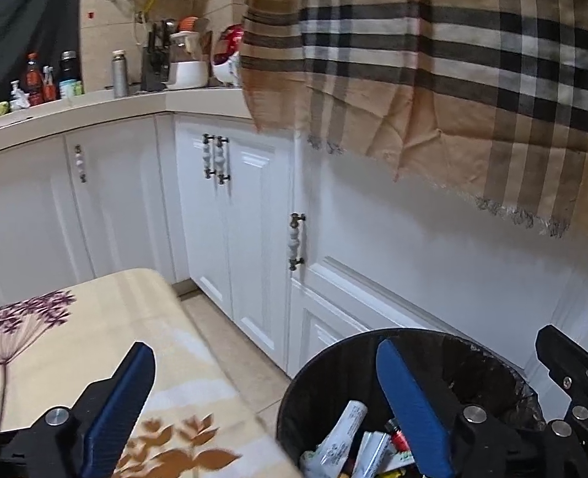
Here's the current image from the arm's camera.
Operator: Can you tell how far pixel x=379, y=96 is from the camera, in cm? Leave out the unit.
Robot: 36.5
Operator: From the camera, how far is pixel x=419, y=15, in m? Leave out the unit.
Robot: 0.284
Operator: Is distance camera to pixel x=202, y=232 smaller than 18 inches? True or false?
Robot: false
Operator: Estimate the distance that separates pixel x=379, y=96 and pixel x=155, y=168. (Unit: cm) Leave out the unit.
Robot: 84.8
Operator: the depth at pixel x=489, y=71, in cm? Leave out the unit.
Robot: 26.2
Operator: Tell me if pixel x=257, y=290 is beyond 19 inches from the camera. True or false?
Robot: true
